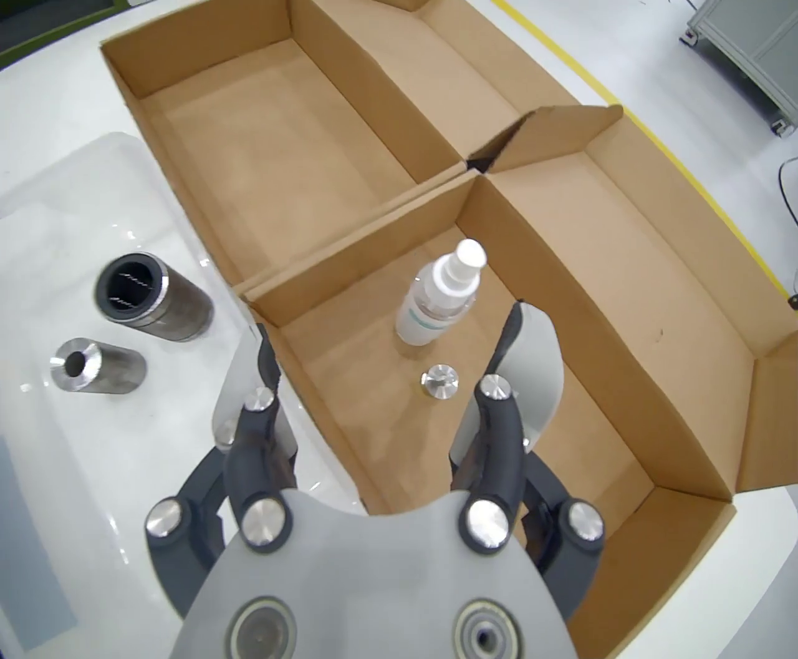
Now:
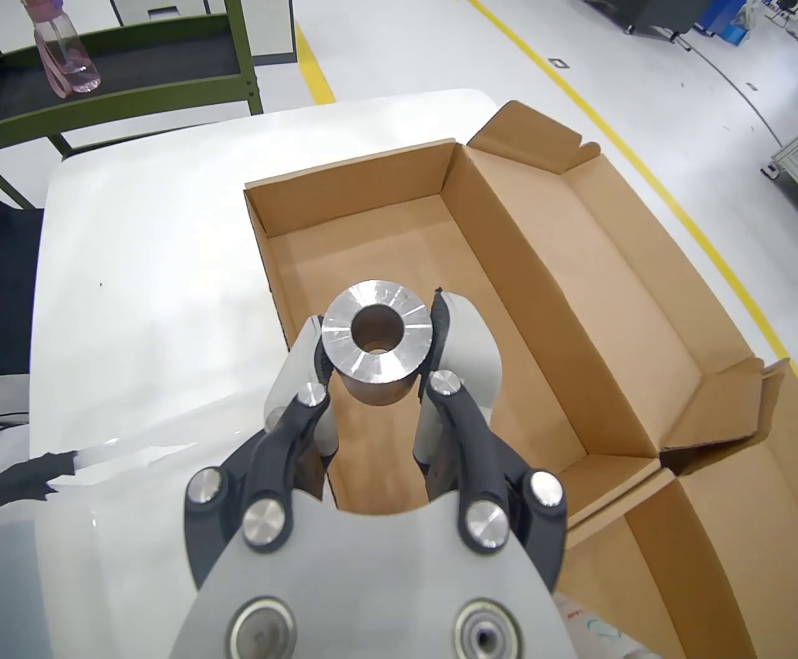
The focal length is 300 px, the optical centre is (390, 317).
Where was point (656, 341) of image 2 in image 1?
[497, 119]
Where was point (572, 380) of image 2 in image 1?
[410, 146]
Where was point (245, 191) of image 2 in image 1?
[102, 48]
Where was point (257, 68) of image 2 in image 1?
hidden
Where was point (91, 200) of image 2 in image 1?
out of view
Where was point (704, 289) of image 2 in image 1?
[547, 77]
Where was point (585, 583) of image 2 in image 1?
hidden
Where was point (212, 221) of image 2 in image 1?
[95, 101]
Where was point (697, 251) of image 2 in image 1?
hidden
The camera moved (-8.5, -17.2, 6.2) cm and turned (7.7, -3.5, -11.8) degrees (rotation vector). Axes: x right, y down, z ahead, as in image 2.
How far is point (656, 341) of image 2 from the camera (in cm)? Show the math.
In image 1: (497, 119)
Lens distortion: too large to triangulate
Depth by eye ≈ 28.2 cm
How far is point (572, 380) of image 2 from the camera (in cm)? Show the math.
In image 1: (410, 146)
Lens distortion: small
Without the rotation = (410, 146) rotated by (-7.7, 3.5, 11.8) degrees = (455, 203)
Shift in y = 203 - 380 = -177 px
Pixels from centre = 203 - 317 = -114 px
Depth = (focal length * move down - pixels from centre * move ahead) / shift = (300 * (-17.2) - (-114) * 6.2) / (-177) = (-5160 - (-706.8)) / (-177) = -4453.2 / (-177) = 25.2 cm
